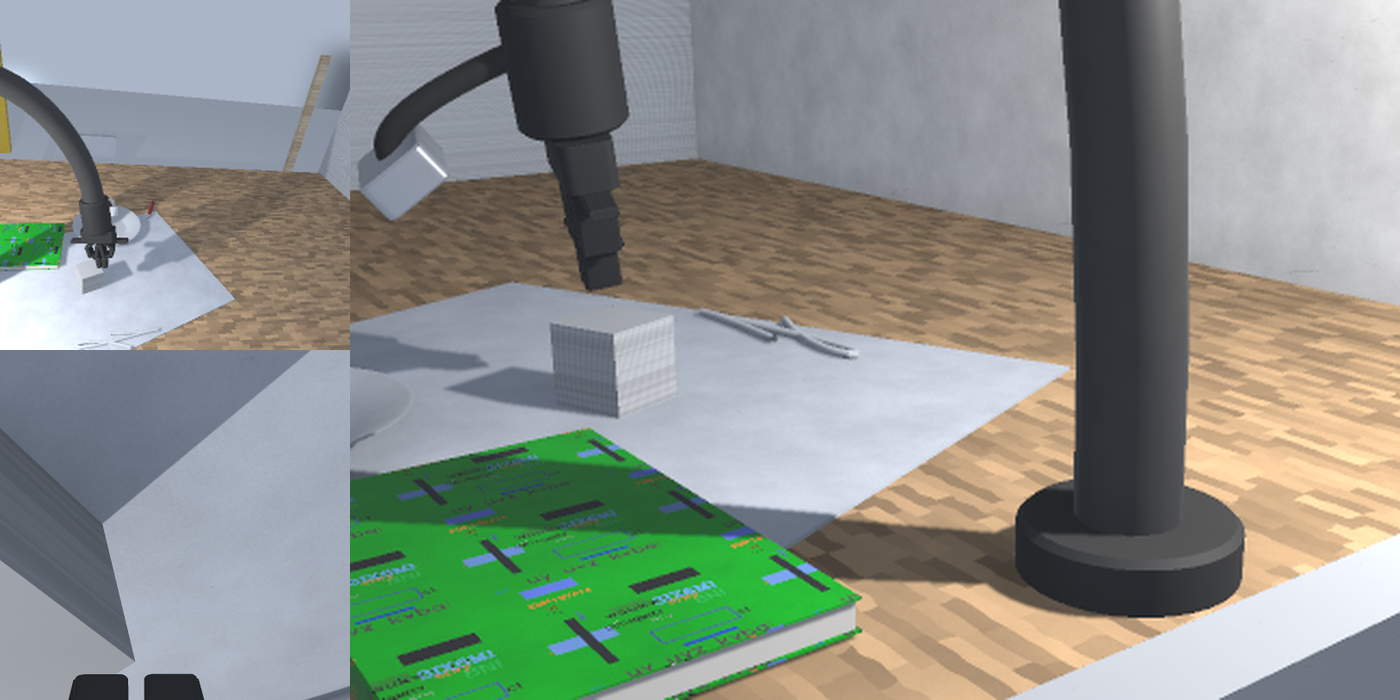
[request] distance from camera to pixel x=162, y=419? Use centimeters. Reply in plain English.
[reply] Looking through the camera, pixel x=162, y=419 is about 14.2 centimeters away.
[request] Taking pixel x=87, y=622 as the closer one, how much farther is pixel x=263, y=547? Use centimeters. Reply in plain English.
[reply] The depth of pixel x=263, y=547 exceeds that of pixel x=87, y=622 by 6.6 centimeters.
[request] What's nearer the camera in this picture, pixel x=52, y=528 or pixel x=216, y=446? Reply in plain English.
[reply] Comparing pixel x=52, y=528 and pixel x=216, y=446, the smaller distance from the camera belongs to pixel x=52, y=528.
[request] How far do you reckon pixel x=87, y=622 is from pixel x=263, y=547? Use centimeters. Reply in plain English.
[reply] The distance separating pixel x=87, y=622 and pixel x=263, y=547 is roughly 8.0 centimeters.
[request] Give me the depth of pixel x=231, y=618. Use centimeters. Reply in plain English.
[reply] By my estimate, pixel x=231, y=618 is 19.4 centimeters from the camera.
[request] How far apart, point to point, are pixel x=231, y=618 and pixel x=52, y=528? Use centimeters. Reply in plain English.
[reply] Pixel x=231, y=618 and pixel x=52, y=528 are 8.9 centimeters apart.
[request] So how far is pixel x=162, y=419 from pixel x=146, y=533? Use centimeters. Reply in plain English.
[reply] A string stretched from pixel x=162, y=419 to pixel x=146, y=533 would measure 3.5 centimeters.
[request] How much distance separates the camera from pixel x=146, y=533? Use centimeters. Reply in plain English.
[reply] The range from the camera to pixel x=146, y=533 is 16.3 centimeters.
